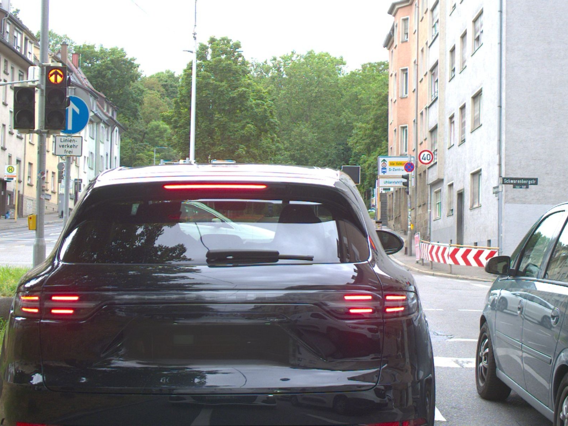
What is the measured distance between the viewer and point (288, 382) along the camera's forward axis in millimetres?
4840

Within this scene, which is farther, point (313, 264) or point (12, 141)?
point (12, 141)

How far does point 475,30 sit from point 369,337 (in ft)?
135

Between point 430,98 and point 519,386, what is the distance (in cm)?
5216

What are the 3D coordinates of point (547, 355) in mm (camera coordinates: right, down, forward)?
(1609, 861, 7434)

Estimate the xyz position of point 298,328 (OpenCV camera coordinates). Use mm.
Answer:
(56, 453, 4819)

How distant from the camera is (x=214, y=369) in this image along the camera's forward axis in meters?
4.87

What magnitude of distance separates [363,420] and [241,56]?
2308 inches

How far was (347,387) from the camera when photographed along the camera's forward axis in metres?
5.01

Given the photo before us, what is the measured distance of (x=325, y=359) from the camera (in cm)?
482

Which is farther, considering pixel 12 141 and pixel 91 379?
pixel 12 141

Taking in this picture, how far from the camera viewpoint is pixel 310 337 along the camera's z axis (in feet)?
16.2

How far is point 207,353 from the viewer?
4834 mm

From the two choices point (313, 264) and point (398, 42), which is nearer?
point (313, 264)

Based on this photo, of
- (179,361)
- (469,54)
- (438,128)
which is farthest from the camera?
(438,128)

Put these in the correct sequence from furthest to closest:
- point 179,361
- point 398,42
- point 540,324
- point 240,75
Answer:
point 398,42
point 240,75
point 540,324
point 179,361

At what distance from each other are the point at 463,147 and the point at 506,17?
10267mm

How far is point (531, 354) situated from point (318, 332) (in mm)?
3265

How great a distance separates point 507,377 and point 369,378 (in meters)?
4.28

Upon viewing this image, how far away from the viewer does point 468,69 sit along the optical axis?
46.4 metres

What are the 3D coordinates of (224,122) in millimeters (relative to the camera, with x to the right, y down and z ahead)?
(-3042, -4614, 62284)

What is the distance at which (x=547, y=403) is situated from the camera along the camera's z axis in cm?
764

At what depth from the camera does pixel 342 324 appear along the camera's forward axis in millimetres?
4919
